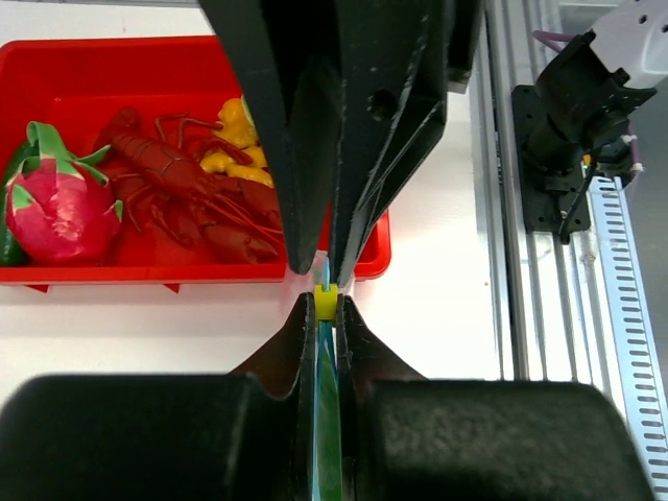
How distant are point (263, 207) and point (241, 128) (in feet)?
0.36

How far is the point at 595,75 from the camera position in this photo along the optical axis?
34.6cm

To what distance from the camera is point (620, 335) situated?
16.27 inches

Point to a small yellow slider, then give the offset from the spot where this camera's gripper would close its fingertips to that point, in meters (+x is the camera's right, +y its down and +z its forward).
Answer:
(326,303), offset (-0.001, -0.003, -0.016)

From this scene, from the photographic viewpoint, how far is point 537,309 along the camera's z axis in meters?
0.43

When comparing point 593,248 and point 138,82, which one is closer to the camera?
point 593,248

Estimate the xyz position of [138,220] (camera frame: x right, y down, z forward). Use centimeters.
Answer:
(-22.3, -3.8, 45.7)

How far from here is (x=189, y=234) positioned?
450 mm

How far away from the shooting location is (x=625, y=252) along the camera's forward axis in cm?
44.4

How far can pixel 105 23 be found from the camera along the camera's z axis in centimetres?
58.0

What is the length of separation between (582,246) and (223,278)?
38.4cm

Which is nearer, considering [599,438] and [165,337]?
[599,438]

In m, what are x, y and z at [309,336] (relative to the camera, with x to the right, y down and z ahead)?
(-0.007, 0.021, 0.103)

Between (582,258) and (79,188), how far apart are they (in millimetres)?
526

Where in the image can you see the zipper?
[318,397]

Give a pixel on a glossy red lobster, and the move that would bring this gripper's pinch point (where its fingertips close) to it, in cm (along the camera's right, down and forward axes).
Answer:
(189,192), offset (-15.2, -8.5, 27.9)

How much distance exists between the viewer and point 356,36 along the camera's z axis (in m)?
0.10

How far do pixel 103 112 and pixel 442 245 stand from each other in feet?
1.50

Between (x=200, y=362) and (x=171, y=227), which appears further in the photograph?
(x=171, y=227)

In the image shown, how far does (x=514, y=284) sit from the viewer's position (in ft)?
1.46
